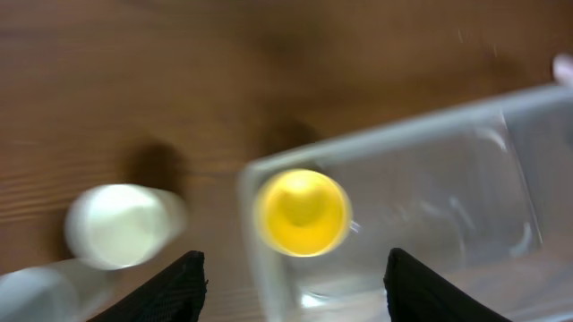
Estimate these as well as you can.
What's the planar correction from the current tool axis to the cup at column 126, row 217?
left: 0.151m, down: 0.093m
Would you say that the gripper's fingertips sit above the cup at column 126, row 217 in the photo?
no
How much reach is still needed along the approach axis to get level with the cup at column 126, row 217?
around 0.147m
